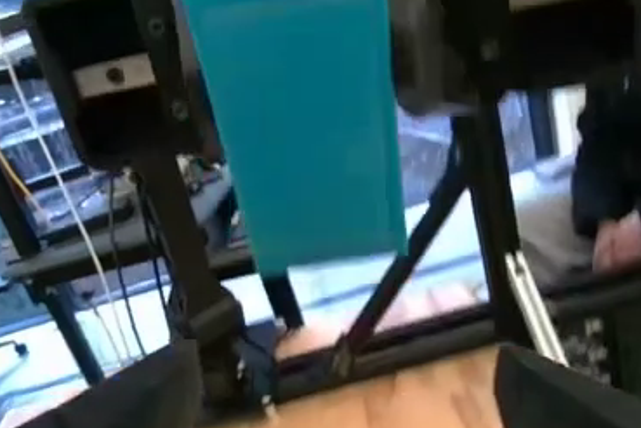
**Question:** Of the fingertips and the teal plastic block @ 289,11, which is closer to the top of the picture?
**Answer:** the teal plastic block @ 289,11

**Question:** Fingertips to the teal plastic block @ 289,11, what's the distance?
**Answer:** 6.8 cm

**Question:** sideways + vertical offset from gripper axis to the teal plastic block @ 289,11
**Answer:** left: 1.1 cm / up: 6.5 cm

